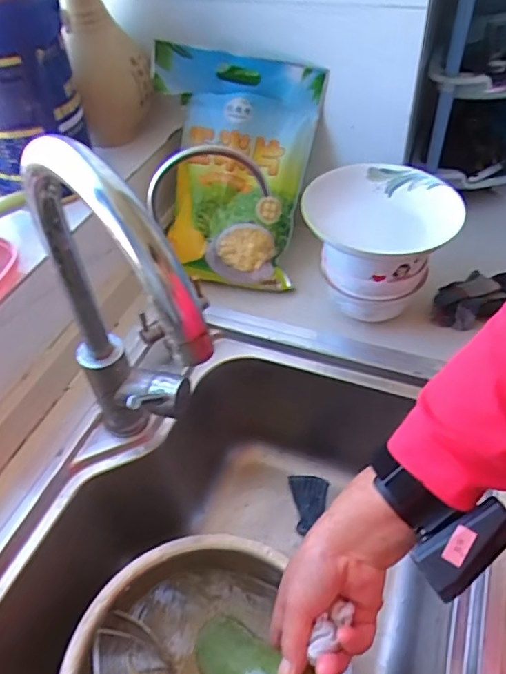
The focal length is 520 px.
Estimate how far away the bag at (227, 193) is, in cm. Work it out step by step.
Edge pixels: (239, 55), (239, 286)
Physical span ≈ 30.5 cm
Span in pixels = 286 − 55 = 231 px
Distance from the camera = focal length × physical span / span in pixels = 520 × 30.5 / 231 = 68.7 cm
